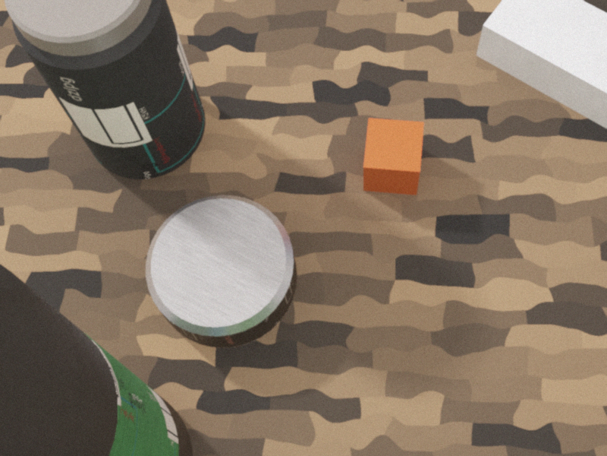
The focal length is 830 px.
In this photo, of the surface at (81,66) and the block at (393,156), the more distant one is the block at (393,156).
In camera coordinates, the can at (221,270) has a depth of 468 mm.
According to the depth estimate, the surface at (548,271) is 492 mm from the camera.
